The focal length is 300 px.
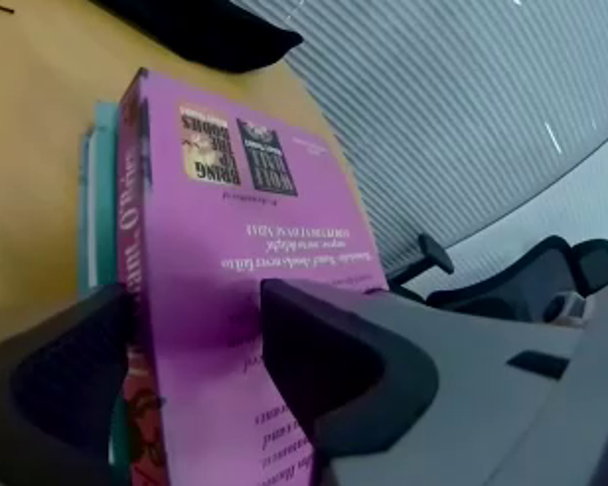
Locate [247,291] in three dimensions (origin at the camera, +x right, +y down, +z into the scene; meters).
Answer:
(-0.020, 0.019, 0.117)

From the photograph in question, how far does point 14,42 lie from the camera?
111 mm

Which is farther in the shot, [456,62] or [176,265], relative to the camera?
[456,62]

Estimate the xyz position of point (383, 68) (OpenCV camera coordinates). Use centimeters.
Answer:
(20.4, -37.1, 62.1)

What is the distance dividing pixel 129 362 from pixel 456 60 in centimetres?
78.9

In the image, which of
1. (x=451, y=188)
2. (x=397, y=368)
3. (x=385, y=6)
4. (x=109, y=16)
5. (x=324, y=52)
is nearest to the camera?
(x=397, y=368)

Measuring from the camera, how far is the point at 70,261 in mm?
125

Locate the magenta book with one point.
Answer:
(249,208)

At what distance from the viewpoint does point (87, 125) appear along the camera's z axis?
5.96 inches

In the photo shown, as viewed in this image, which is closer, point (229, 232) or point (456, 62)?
point (229, 232)

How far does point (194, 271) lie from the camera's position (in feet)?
0.338

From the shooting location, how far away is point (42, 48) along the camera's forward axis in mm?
130

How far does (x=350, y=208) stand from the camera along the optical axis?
0.202m

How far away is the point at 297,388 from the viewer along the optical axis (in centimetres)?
9.8

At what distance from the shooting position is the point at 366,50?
58.7 centimetres

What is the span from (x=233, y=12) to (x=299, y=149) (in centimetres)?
27.0
